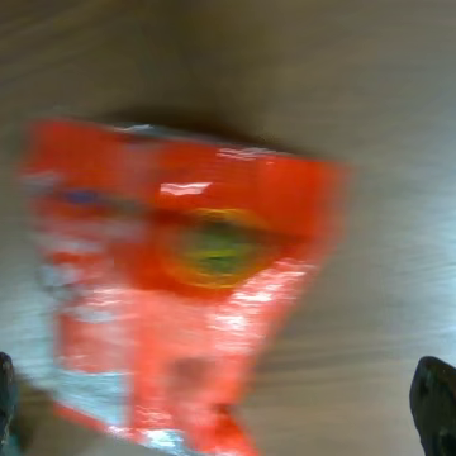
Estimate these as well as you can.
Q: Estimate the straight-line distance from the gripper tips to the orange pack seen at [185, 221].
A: Approximately 5.8 cm.
